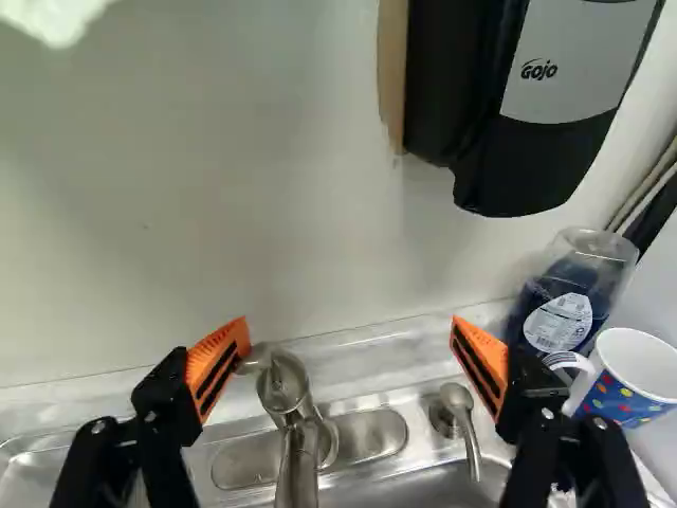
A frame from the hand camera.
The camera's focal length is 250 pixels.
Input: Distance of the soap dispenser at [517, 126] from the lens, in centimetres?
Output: around 14.1 centimetres
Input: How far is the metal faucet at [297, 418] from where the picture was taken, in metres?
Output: around 0.248 metres
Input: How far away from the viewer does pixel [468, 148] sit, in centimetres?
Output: around 16.1 centimetres
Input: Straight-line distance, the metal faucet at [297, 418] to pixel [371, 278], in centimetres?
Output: around 17.5 centimetres
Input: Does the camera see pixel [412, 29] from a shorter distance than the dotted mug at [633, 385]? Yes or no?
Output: yes
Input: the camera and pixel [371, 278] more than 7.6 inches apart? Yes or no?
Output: yes
